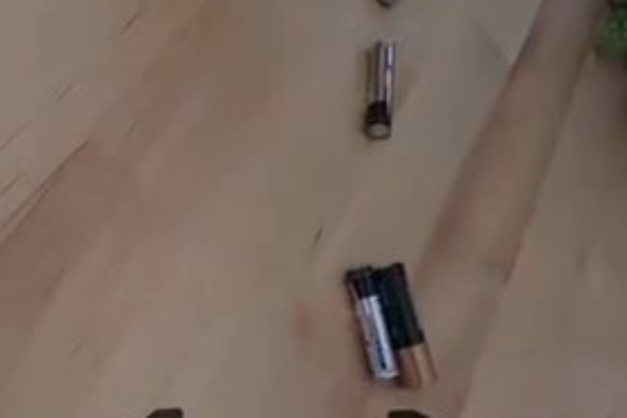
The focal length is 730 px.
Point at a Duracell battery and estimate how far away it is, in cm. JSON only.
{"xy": [371, 309], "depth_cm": 27.3}
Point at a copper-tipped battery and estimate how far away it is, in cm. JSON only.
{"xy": [380, 57], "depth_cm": 30.7}
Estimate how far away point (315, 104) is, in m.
0.288
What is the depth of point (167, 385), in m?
0.229
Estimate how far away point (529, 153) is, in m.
0.364
